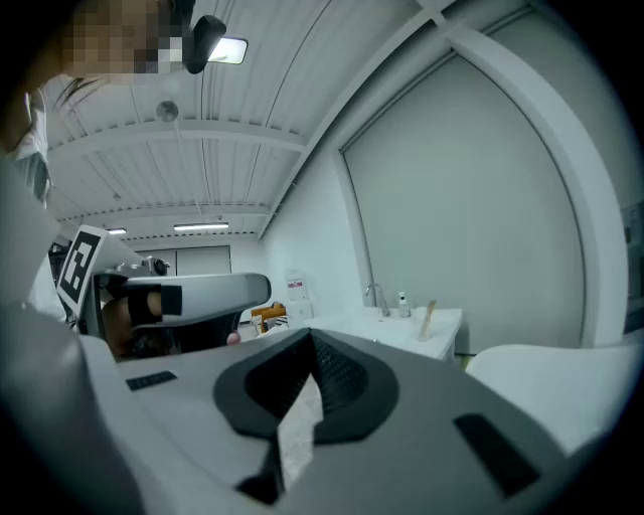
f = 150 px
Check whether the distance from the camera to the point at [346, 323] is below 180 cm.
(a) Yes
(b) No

a

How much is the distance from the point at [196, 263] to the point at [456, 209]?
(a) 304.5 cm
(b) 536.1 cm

b

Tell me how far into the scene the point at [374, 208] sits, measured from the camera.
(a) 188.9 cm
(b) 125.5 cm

b

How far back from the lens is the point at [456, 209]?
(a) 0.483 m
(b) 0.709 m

b

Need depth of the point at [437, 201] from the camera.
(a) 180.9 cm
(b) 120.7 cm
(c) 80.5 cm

c

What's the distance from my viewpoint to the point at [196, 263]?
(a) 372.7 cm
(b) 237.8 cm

a

